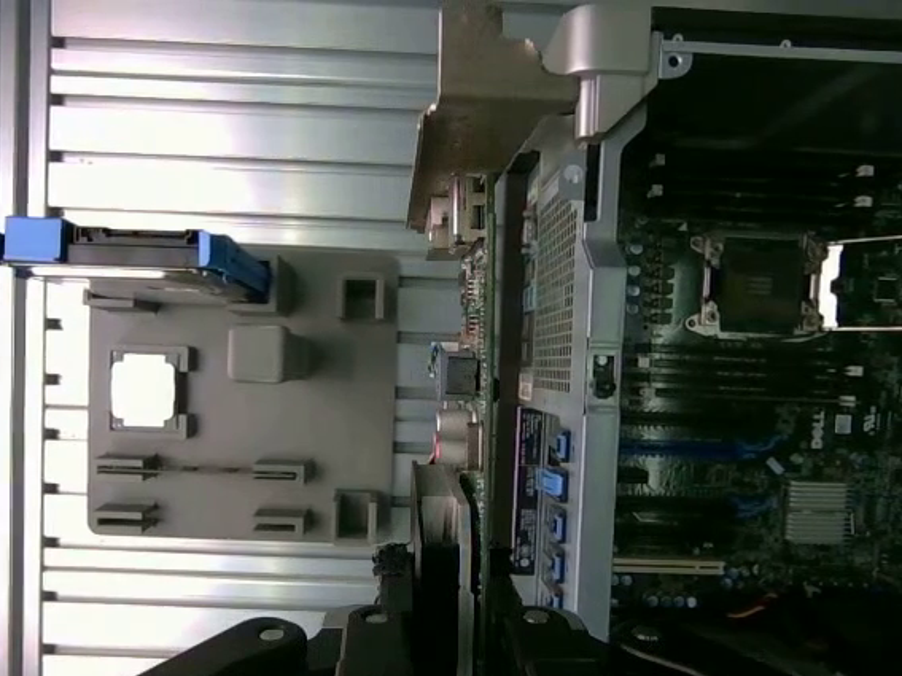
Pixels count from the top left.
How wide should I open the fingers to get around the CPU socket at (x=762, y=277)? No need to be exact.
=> 8 centimetres
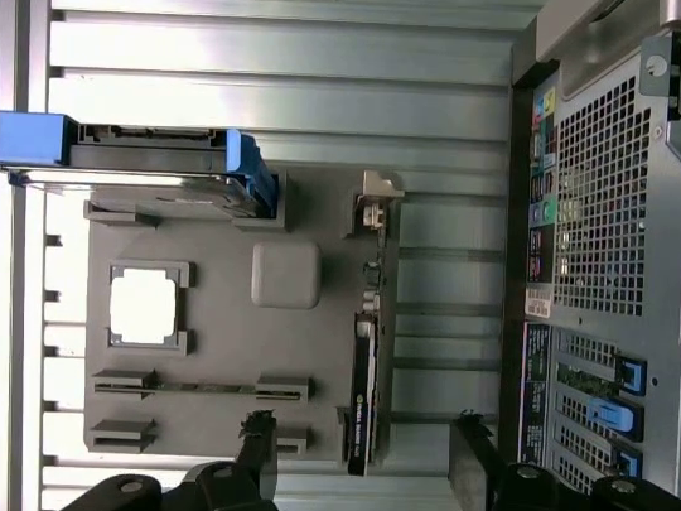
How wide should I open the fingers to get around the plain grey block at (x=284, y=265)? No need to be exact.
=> 3 centimetres
